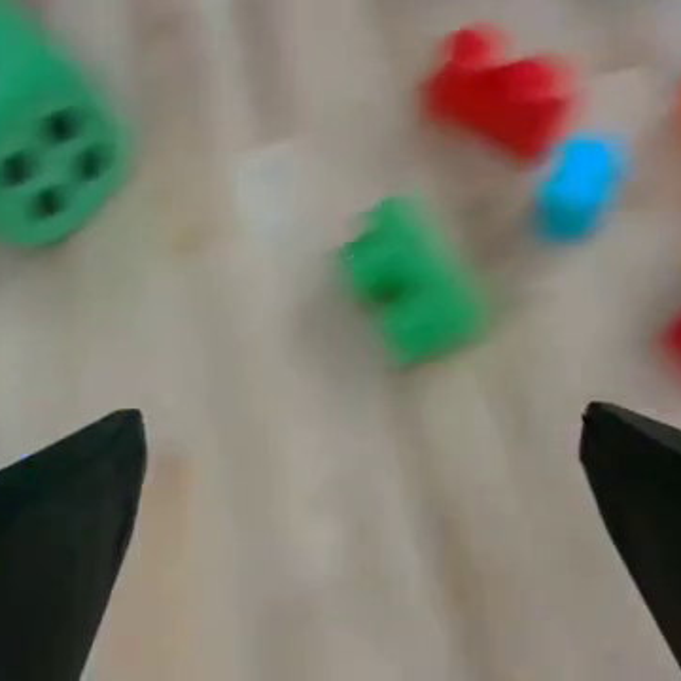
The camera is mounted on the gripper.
Would you mind estimating how wide the blue brick is? [cm]
Answer: 2.7 cm
Let me know the length of the blue brick. [cm]
Answer: 4.4 cm
What distance is the blue brick from the camera at? [cm]
Answer: 24.2 cm
